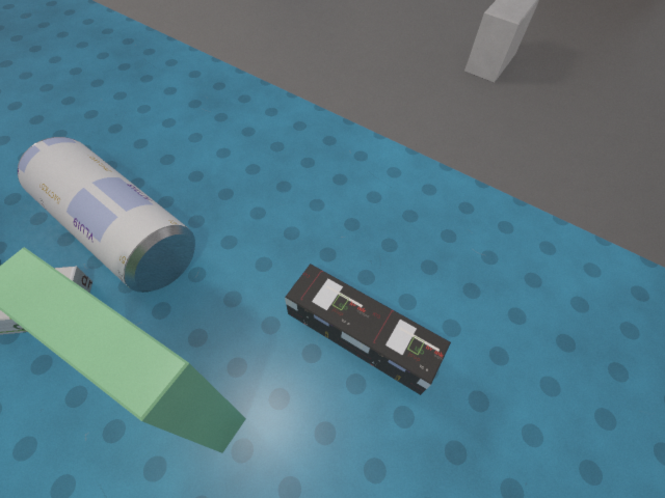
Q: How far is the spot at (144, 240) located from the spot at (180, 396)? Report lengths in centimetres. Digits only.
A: 12.8
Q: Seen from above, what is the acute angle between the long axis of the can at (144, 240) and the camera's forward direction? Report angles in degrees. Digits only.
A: 53
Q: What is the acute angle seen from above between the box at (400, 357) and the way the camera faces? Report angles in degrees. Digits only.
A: 60
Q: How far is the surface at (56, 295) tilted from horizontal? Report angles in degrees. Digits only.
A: 0
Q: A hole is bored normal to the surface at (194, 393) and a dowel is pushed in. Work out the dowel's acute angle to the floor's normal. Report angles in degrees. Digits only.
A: 90
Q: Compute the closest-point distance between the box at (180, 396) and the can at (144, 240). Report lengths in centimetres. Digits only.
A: 2.8
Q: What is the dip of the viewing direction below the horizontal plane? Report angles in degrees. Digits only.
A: 58
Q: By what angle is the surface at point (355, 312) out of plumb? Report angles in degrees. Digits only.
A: 90
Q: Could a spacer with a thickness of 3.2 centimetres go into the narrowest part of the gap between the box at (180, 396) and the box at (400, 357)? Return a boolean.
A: true
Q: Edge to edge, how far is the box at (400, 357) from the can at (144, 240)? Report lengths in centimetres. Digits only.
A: 7.8
